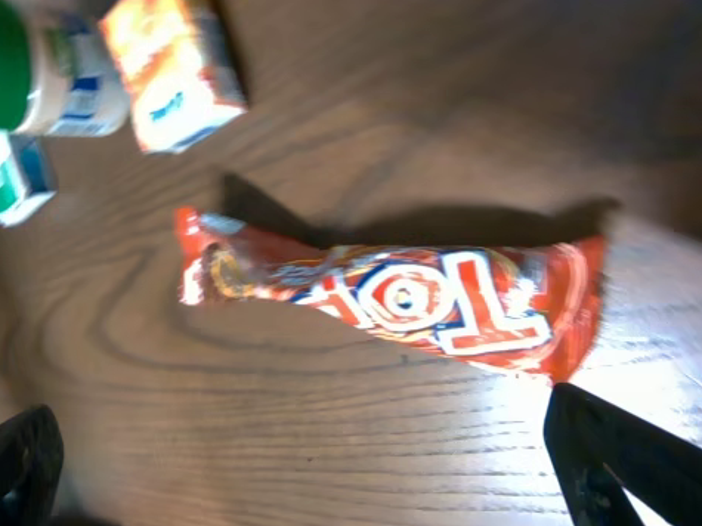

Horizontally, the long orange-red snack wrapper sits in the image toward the right.
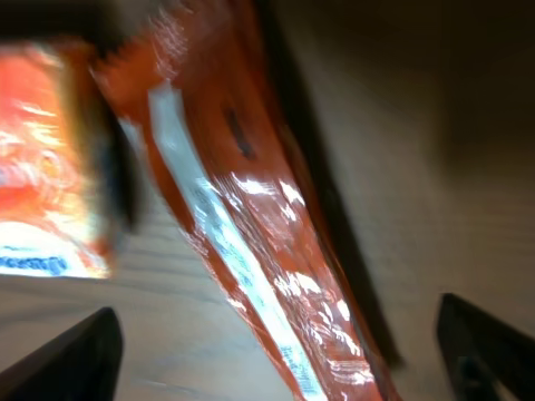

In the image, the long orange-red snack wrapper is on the left.
